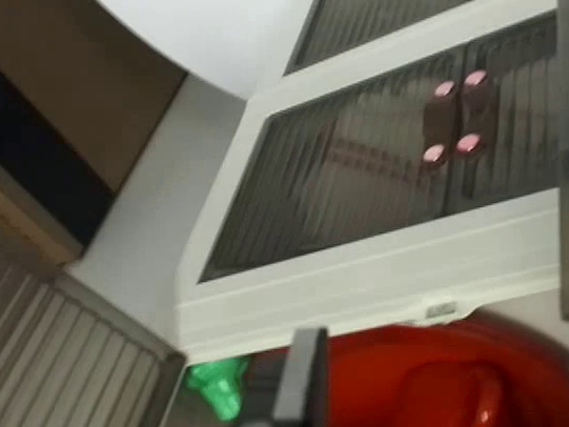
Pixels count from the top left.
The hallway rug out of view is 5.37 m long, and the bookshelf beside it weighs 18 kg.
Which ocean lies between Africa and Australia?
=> The Indian Ocean lies between Africa and Australia.
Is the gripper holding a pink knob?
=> No, the pink knobs are not in the gripper's grasp.
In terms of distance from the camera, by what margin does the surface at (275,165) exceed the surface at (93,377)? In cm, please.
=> 17.5 centimeters
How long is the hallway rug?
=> 5.37 m
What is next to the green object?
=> A red container
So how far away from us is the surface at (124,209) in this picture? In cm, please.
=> 163.4 centimeters
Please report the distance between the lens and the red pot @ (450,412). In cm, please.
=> 48.0 centimeters
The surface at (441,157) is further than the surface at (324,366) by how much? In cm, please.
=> 40.0 centimeters
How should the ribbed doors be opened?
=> Gently, by their knobs
